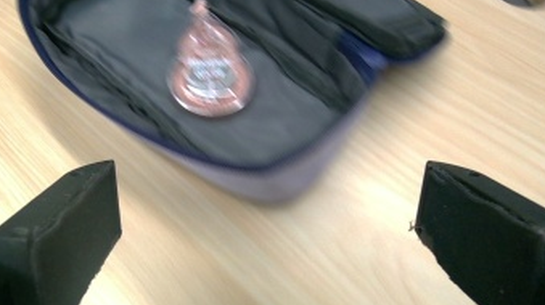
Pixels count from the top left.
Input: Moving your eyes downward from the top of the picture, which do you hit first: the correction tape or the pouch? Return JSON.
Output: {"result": "the pouch"}
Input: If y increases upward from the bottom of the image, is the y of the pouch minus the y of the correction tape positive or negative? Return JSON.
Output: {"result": "positive"}
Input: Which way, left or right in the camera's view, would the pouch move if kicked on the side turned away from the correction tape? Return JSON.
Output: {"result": "left"}
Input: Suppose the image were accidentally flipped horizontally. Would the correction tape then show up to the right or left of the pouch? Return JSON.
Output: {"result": "right"}
